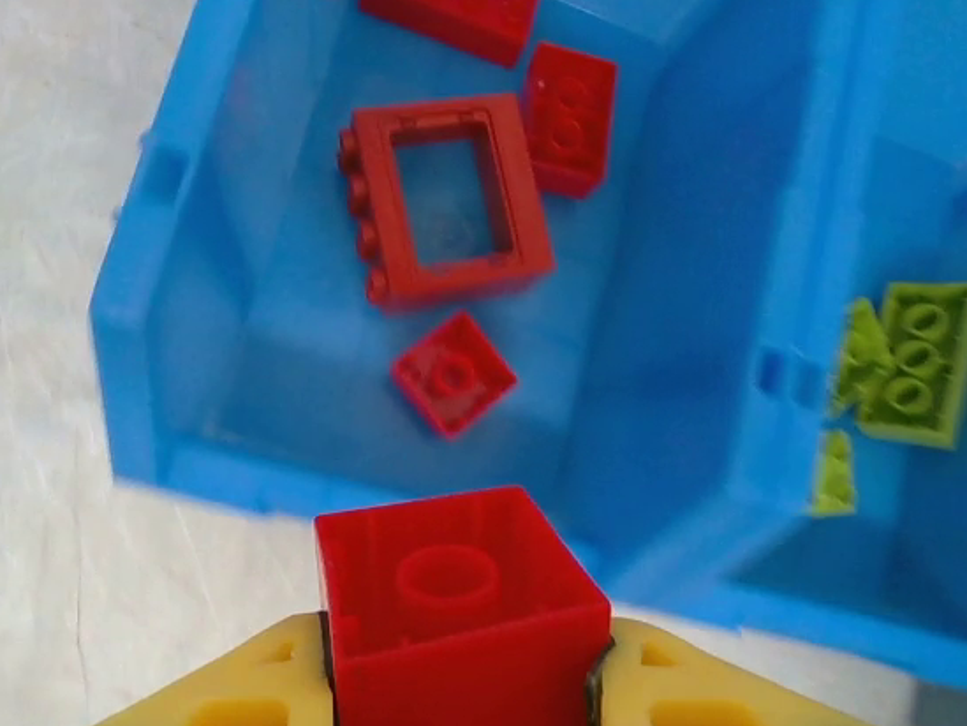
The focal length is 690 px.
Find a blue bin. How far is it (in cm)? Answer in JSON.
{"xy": [918, 584], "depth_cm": 27.3}
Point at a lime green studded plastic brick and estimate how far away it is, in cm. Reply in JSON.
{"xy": [934, 319], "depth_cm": 27.5}
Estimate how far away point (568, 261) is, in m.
0.27
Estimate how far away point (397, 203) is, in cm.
22.6
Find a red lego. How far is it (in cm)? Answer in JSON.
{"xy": [471, 628], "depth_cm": 7.2}
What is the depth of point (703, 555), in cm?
17.9
